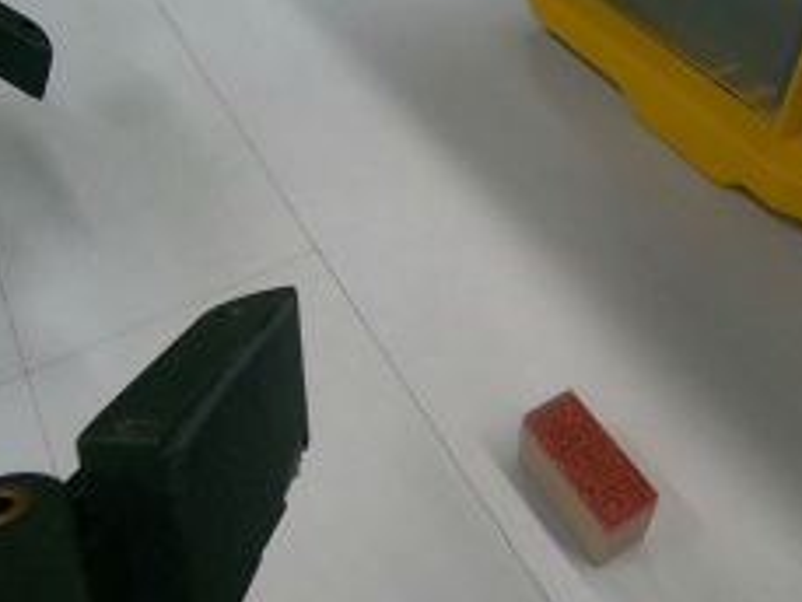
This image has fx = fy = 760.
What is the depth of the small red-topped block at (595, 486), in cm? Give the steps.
True span ≈ 3.9 cm
Opposite edges: (537, 407), (634, 540)
Span in pixels = √((634 − 537)² + (540 − 407)²) = 165 px
Distance = focal length × true span / span in pixels = 760 × 3.9 / 165 = 18.0 cm
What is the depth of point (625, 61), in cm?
28.2
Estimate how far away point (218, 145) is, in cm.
28.4
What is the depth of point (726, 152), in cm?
25.7
